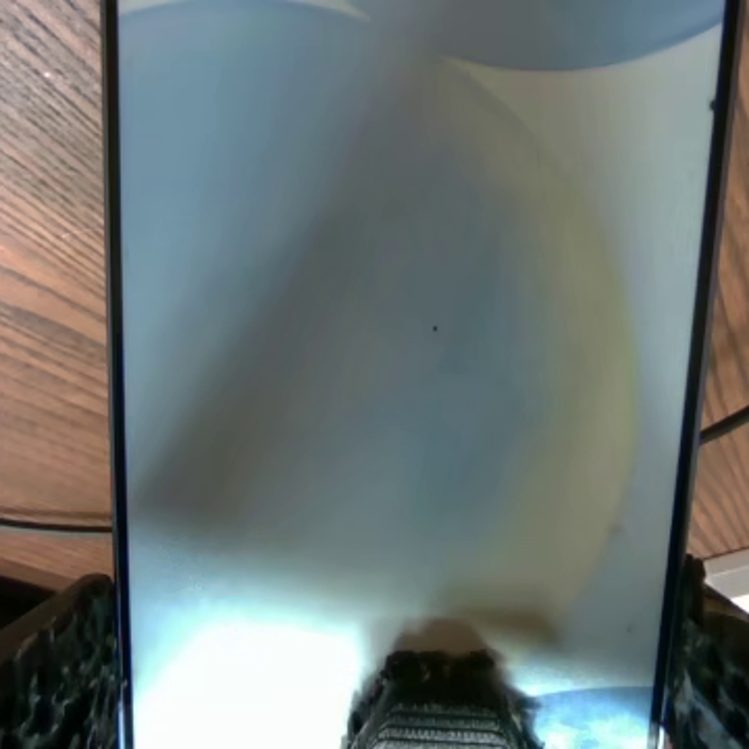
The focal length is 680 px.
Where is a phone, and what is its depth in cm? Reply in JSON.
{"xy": [415, 175], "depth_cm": 7.6}
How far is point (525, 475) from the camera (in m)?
0.08
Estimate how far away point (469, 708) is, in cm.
8.6
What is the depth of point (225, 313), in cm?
8.1
